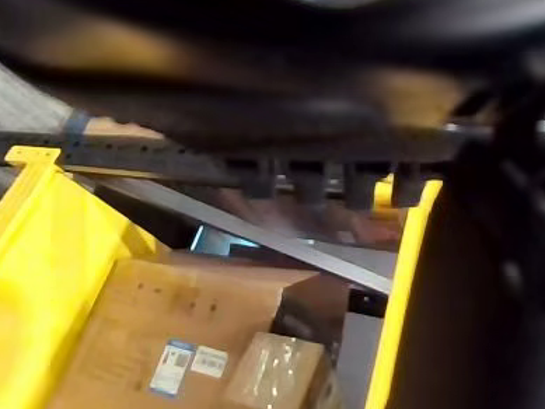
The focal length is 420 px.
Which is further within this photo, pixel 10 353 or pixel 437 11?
pixel 10 353

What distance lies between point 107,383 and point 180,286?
16.0cm

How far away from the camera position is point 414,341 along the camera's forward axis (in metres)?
0.067

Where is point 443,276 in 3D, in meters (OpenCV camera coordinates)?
(0.026, 0.011, 0.060)

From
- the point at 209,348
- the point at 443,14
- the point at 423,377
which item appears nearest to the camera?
the point at 443,14

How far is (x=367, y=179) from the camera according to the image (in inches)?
4.38

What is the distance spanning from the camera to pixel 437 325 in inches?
2.36

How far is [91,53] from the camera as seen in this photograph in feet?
0.171

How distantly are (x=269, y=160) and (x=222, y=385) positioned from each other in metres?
0.505

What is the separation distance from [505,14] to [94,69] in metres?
0.046

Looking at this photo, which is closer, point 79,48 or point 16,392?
point 79,48

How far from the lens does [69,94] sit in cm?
6.2

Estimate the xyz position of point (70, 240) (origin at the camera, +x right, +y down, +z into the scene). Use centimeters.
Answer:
(-28.4, 5.4, 64.9)

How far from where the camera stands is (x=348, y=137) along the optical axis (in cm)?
6.7

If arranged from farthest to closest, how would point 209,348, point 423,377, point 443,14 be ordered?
point 209,348, point 423,377, point 443,14

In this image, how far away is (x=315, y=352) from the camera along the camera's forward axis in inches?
18.77

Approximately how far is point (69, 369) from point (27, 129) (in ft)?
1.431

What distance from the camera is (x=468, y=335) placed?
0.053 meters

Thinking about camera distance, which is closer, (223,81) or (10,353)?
(223,81)

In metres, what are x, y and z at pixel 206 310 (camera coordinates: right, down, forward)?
(-0.090, 0.148, 0.593)

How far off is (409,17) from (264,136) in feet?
0.100

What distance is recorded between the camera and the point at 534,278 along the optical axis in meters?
0.043

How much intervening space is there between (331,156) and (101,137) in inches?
21.22
